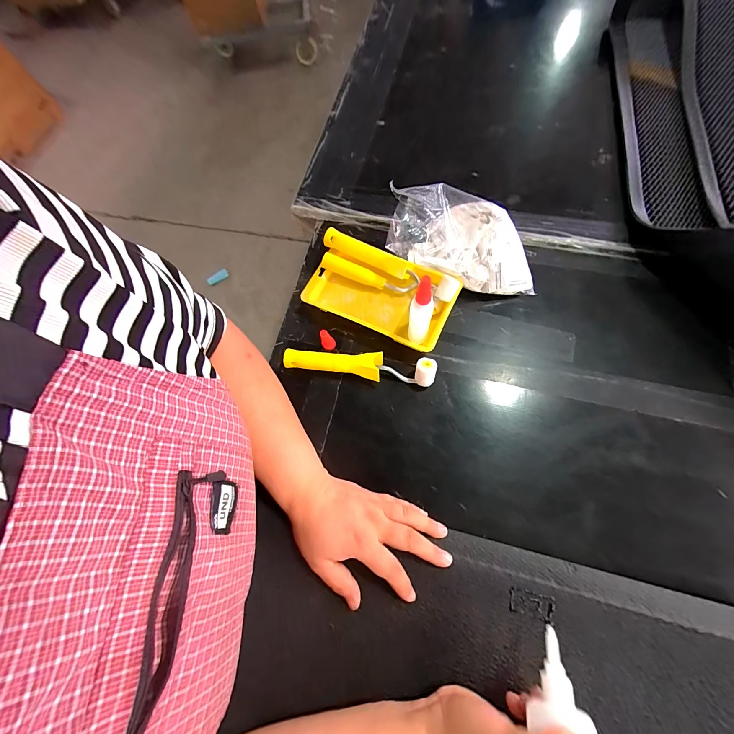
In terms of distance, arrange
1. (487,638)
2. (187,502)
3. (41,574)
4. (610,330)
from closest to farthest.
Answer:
(41,574) → (187,502) → (487,638) → (610,330)

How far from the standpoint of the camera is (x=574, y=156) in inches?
20.91

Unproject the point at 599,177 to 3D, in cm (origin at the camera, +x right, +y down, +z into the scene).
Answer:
(37.7, -30.7, 51.4)

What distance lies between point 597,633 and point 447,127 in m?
0.74

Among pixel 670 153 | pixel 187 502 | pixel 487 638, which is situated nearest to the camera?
pixel 187 502

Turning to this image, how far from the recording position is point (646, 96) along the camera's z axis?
1.863 ft

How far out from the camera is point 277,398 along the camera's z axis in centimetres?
35.8

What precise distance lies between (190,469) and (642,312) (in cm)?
55.1

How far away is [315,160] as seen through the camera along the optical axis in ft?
1.86

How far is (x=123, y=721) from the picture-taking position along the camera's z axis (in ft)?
0.52

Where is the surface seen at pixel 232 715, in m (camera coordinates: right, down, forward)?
(-0.121, 0.313, 0.285)

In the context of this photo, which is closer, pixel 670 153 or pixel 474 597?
pixel 474 597

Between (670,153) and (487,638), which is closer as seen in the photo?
(487,638)

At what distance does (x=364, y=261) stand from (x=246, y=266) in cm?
133.1

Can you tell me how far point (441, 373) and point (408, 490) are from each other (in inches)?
6.13

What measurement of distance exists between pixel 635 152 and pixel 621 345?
345mm

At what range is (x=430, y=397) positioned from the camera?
41.6 cm

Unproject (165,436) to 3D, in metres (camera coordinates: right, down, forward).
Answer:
(-0.132, 0.045, 0.208)

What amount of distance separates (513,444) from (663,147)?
564mm

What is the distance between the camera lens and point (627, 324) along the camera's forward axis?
420mm

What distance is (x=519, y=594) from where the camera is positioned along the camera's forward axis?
1.068 feet

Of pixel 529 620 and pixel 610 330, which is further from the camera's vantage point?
pixel 610 330

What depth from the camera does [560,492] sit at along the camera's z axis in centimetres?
36.8
